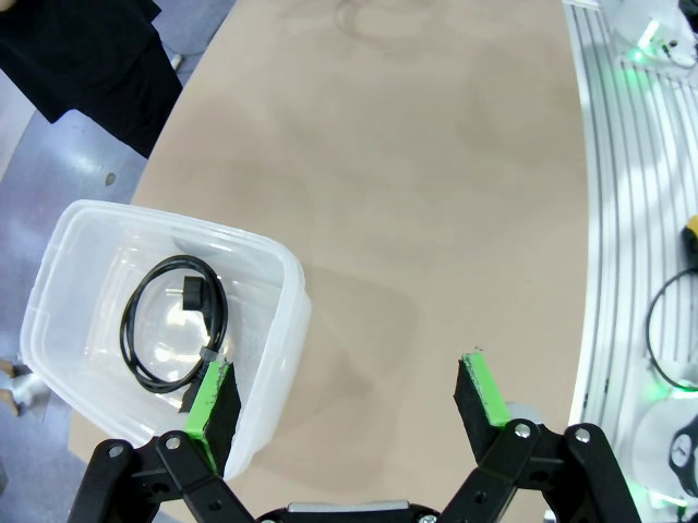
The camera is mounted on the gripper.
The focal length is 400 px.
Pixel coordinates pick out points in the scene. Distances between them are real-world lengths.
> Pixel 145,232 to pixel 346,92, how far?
about 0.311 m
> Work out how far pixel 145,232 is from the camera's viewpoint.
about 0.398 m
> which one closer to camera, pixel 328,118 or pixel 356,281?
pixel 356,281
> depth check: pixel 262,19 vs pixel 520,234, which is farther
pixel 262,19
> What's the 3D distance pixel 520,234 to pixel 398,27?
about 0.366 m
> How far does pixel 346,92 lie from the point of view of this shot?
about 0.493 m
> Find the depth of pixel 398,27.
about 0.516 m
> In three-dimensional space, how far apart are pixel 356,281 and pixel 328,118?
about 0.222 m
